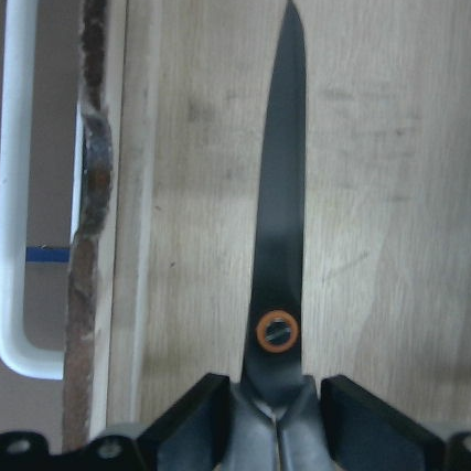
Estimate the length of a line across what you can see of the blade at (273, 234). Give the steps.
Physical size ≈ 10.1 cm
Endpoints: (272, 406), (275, 57)
Apparent size = √((275 − 272)² + (406 − 57)²) = 349 px
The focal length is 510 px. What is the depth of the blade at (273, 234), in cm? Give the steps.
Depth = focal length × physical size ÷ apparent size = 510 × 10.1 ÷ 349 = 14.8 cm
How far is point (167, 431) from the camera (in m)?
0.103
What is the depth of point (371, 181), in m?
0.245
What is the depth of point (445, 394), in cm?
25.6
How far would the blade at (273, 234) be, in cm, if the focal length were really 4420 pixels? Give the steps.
Depth = focal length × physical size ÷ apparent size = 4420 × 10.1 ÷ 349 = 127.9 cm
